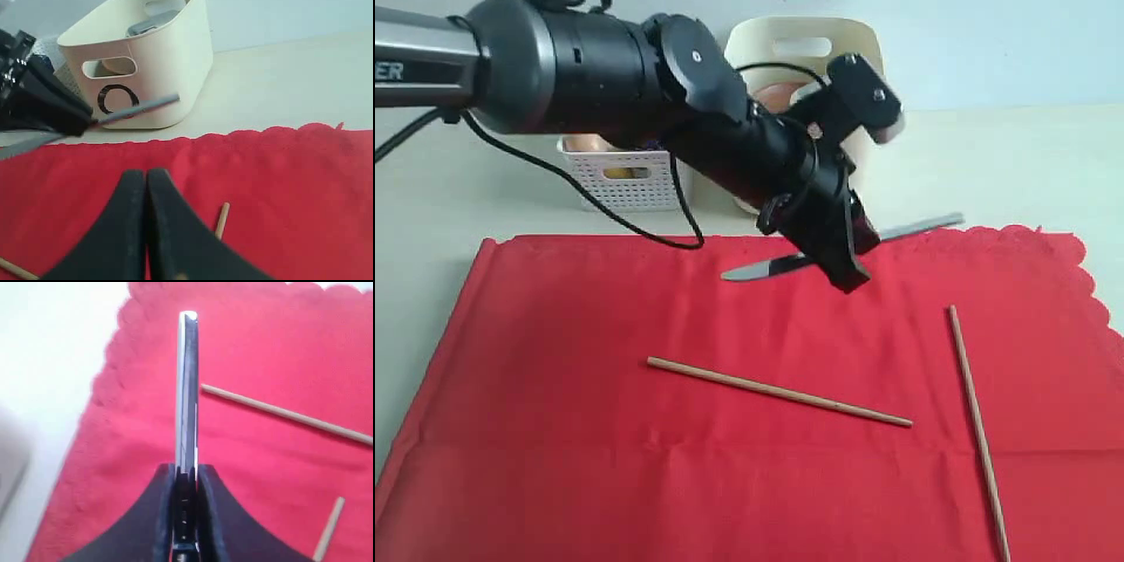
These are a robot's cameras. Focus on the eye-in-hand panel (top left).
Aligning the TCP with the bin located at (163, 68) requires a shift to the right.
